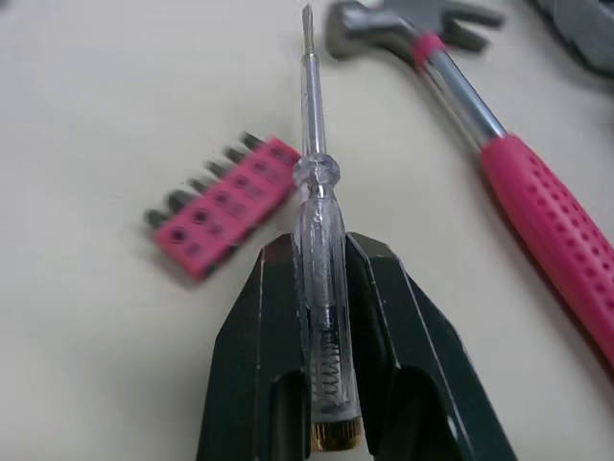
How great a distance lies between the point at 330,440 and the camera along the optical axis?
3.25 inches

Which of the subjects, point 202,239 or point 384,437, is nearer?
point 384,437

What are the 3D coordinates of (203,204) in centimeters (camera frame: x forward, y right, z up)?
(10.6, -2.9, 0.8)

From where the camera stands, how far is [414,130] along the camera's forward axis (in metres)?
0.138

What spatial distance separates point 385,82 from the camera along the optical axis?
0.486 feet

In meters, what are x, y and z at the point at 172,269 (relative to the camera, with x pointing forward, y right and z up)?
(0.105, -0.038, -0.011)

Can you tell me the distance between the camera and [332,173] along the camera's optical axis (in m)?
0.109

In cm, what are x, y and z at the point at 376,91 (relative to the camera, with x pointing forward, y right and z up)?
(14.5, 2.7, 5.4)

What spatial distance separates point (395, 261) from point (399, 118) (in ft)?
0.267

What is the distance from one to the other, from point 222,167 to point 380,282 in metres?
0.073

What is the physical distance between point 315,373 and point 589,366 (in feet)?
0.267

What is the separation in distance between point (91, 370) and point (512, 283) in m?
0.119

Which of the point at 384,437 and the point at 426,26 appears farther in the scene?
the point at 426,26

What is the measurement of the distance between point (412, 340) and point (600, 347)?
7.8 centimetres

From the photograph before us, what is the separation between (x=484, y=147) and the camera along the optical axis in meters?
0.127

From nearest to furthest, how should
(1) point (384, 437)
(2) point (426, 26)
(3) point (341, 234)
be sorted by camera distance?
(1) point (384, 437)
(3) point (341, 234)
(2) point (426, 26)

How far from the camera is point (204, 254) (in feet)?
0.335

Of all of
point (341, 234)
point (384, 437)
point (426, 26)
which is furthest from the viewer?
point (426, 26)

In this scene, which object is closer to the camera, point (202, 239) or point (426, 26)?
point (202, 239)

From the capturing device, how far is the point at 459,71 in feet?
0.469

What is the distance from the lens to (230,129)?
5.08 inches

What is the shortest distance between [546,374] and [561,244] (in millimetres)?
37

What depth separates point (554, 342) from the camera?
0.106 metres
